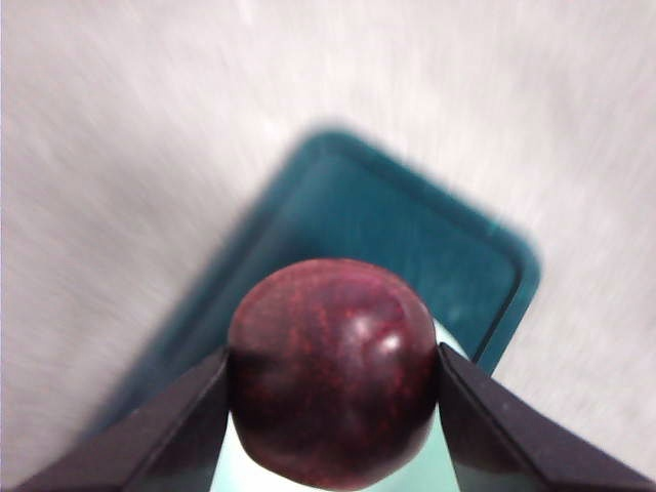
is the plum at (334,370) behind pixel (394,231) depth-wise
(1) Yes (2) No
(2)
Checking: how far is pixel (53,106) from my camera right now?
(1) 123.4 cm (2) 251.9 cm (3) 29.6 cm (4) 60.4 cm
(3)
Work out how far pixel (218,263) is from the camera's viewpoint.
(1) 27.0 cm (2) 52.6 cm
(1)
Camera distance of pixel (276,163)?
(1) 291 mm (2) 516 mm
(1)
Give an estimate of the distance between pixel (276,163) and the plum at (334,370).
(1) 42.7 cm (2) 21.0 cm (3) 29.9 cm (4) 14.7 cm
(2)
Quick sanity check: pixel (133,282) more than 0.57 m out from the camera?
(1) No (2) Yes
(1)
